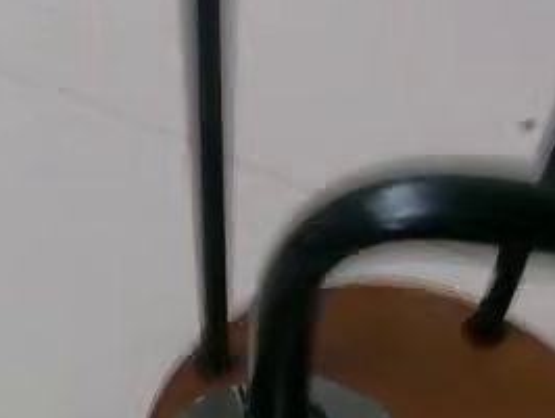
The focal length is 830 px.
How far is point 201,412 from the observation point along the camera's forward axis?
0.082m

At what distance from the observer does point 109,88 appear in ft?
1.055

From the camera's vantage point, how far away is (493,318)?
207 millimetres

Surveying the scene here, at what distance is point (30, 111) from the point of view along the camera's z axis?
32.0cm
